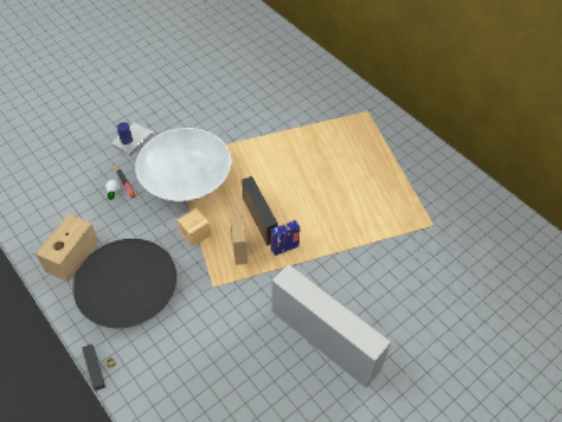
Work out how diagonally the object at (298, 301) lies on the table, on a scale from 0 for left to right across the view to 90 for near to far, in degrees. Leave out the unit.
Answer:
41
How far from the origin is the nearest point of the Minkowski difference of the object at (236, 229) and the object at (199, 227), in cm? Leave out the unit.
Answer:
3.8
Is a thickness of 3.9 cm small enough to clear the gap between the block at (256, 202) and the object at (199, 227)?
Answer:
yes
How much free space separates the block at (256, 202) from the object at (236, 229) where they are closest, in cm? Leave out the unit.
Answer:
3.2
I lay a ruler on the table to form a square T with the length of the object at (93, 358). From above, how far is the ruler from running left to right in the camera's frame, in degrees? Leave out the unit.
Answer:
26
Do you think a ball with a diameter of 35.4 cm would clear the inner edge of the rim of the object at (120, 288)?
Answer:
no
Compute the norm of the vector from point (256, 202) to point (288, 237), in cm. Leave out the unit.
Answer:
8.3
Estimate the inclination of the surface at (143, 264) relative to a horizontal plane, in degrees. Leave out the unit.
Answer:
1
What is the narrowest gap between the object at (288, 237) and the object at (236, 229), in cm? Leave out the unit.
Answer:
4.3
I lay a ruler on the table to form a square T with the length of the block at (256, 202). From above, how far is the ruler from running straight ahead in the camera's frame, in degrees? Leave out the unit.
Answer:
66
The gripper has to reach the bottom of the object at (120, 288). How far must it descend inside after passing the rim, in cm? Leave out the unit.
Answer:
1.1
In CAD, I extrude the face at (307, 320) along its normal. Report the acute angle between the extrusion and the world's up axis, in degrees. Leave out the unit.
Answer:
89
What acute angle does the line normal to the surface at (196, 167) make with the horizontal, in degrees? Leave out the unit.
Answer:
88
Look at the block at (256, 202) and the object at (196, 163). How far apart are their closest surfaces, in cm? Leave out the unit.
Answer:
3.2
